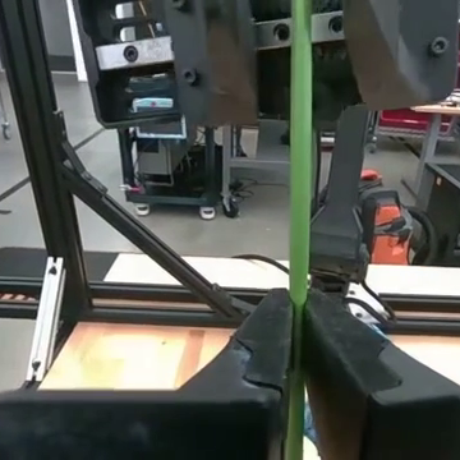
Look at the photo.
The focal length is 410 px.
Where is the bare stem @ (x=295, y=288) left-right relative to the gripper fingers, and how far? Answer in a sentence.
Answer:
It's 0.001 m to the left.
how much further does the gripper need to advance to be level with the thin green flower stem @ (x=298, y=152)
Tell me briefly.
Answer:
0.008 m more.
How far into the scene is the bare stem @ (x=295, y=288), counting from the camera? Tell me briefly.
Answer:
About 0.108 m.
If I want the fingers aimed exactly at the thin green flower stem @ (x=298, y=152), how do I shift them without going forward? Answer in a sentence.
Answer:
Move the gripper 0.001 m to the left and 0.038 m up.
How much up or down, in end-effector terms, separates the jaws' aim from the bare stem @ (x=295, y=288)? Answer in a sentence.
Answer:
You need 0.004 m up.
